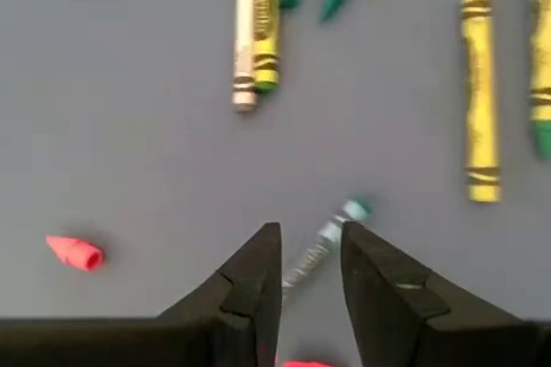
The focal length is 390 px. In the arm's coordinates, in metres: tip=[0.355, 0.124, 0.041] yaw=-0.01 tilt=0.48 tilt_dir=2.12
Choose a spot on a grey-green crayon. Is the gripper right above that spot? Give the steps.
Grey-green crayon: at (332, 231)
Where the gripper would land: (336, 227)
Error right in the picture ≈ -0.001 m
Error up in the picture ≈ -0.001 m
Picture right, in the arm's axes = (cos(yaw), sin(yaw)) = (cos(-0.01), sin(-0.01)) = (1.000, -0.010)
Picture up, in the arm's axes = (-sin(yaw), cos(yaw)) = (0.010, 1.000)
Move = error right × picture right + error up × picture up = -0.001 × (1.000, -0.010) + (-0.001) × (0.010, 1.000) = (-0.001, -0.001) m
Goal = tip + move = (0.355, 0.124) + (-0.001, -0.001) = (0.354, 0.123) m
Distance to move = √((-0.001)² + (-0.001)²) = 0.001 m
Lined up (within 0.02 m)? 0.001 < 0.02, so yes
